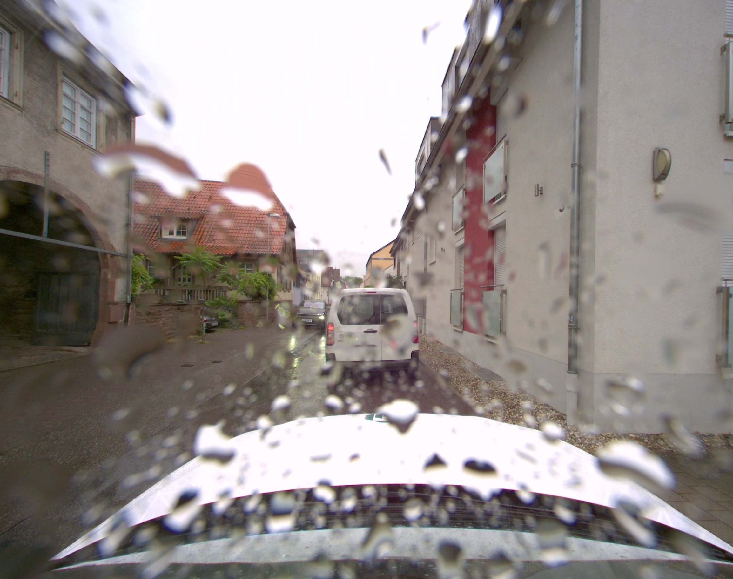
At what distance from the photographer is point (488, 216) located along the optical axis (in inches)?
265

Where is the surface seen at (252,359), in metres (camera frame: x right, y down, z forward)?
(-2.90, 1.80, 8.12)

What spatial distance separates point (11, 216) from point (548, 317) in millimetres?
13071

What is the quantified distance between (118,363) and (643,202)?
10036 mm

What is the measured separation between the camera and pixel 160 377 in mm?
6093

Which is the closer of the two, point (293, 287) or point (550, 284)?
point (550, 284)

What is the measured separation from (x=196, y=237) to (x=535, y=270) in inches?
795

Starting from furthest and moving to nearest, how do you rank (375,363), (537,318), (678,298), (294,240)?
1. (294,240)
2. (375,363)
3. (537,318)
4. (678,298)

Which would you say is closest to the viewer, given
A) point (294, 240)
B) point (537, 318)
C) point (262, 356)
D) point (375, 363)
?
point (537, 318)

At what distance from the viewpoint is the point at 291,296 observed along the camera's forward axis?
27613 millimetres

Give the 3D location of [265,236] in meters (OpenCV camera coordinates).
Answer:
(-6.44, -3.41, 20.63)

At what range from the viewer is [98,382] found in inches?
224

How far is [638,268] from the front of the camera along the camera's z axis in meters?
3.52

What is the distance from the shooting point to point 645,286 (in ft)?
11.5

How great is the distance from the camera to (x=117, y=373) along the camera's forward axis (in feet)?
20.6

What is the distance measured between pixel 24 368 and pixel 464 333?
31.9ft

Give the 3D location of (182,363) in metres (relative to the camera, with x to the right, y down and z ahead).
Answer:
(-4.22, 1.71, 7.40)

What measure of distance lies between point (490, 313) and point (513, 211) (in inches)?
86.9

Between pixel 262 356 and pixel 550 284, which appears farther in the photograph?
pixel 262 356

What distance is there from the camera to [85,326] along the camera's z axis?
28.6 ft

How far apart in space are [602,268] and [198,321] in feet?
42.7

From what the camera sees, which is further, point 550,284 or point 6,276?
point 6,276

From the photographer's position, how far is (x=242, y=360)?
798 centimetres
